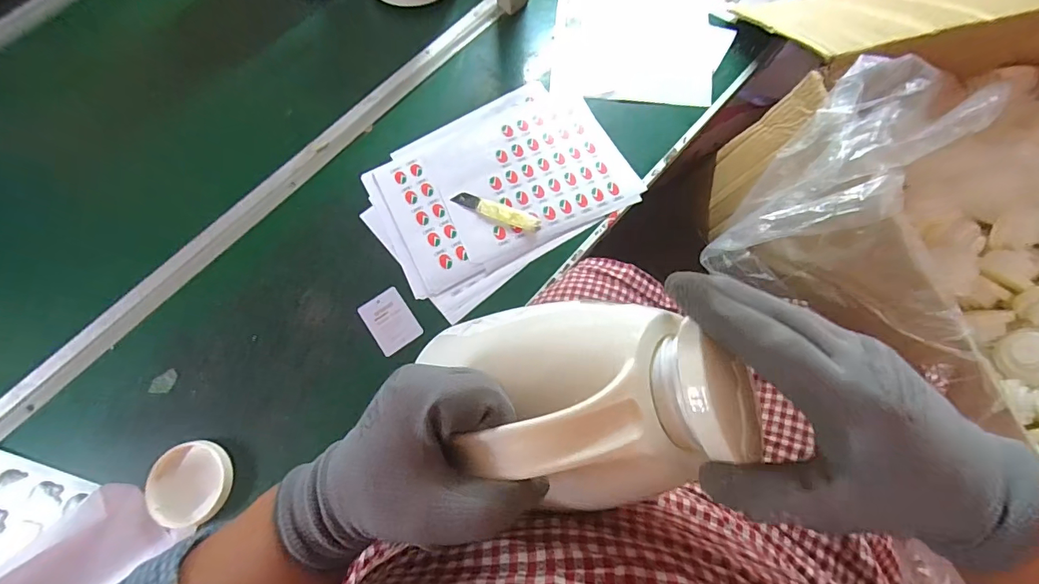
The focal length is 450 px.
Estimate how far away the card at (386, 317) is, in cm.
51.4
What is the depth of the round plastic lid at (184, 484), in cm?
45.0
